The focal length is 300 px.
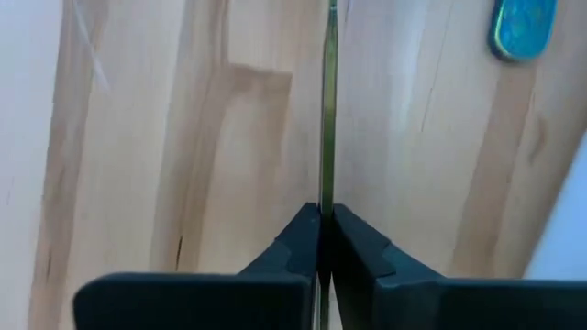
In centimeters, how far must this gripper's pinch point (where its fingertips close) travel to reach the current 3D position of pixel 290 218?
1.2

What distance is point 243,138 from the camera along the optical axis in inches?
4.33

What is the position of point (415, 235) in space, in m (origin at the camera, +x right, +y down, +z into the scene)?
(0.045, 0.025, 0.111)

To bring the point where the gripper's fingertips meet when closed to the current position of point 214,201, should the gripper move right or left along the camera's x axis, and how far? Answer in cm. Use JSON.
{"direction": "left", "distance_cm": 4.1}

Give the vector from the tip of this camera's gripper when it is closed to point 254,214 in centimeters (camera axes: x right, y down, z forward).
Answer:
(-2.6, -0.2, 0.1)

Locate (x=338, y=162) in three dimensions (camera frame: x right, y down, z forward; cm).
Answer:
(1.6, -0.2, 11.0)

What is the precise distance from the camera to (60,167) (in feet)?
0.363

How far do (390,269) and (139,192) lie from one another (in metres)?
0.094

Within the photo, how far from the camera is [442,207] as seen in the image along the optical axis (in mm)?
111

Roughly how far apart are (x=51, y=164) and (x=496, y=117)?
0.548ft

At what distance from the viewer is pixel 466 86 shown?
108 millimetres

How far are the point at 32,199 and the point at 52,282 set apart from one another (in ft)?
0.107

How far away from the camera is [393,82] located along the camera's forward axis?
0.108m

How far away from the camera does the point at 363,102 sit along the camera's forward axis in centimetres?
10.9

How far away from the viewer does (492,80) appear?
0.108m

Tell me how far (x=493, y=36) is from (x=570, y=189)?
2.46 inches

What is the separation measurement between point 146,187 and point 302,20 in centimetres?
8.4

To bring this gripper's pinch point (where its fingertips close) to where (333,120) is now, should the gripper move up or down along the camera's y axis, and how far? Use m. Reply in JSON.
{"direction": "up", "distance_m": 0.037}

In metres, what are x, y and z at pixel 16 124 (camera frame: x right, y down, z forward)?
(-0.105, -0.016, 0.110)

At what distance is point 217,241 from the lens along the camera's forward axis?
0.366 feet

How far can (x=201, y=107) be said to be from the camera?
4.31 inches

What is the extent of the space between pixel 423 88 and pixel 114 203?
0.123 m
